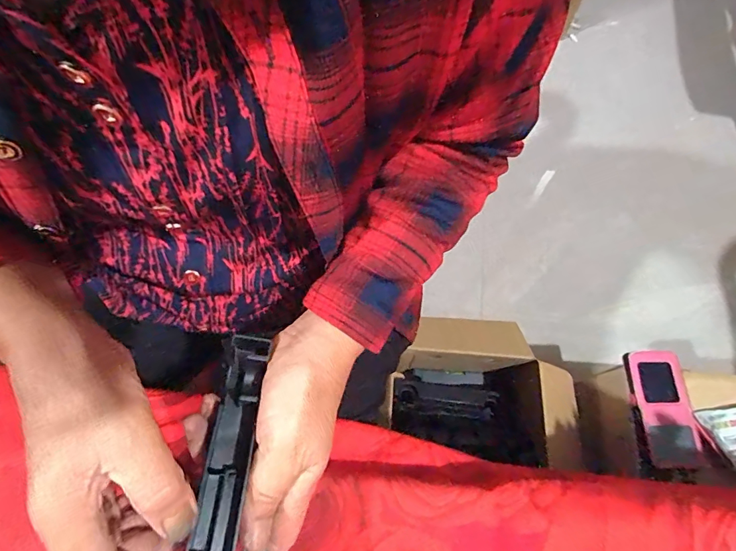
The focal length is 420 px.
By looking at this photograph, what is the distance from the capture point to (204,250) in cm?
30.3

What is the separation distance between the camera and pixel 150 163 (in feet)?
0.706

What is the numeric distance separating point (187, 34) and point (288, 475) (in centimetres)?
21.6

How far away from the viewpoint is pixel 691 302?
99.3 centimetres

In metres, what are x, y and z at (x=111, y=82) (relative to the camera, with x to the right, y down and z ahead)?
(-0.105, -0.079, 0.170)

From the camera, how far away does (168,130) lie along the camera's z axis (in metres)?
0.198

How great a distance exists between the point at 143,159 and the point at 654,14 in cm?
152.8

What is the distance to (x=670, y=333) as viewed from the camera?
3.130 ft

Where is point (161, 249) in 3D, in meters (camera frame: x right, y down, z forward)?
(-0.150, -0.019, 0.301)

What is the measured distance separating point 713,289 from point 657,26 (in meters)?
0.769

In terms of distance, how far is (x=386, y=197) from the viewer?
11.41 inches

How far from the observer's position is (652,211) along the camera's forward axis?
109.7 cm

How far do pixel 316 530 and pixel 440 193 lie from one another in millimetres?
251

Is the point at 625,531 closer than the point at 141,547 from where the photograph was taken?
No

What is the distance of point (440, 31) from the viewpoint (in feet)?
0.565

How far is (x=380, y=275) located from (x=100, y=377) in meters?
0.161

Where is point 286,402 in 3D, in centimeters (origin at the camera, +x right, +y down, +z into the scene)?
(-4.6, 7.2, 23.5)

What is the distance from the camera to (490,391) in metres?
0.733

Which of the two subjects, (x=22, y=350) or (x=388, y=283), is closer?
(x=22, y=350)

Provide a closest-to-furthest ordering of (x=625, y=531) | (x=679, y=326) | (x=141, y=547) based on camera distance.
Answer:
1. (x=141, y=547)
2. (x=625, y=531)
3. (x=679, y=326)

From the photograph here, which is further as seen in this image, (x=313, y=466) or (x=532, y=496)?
(x=532, y=496)

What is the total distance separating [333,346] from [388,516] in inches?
5.53

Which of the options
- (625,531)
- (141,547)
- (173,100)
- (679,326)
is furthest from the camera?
(679,326)
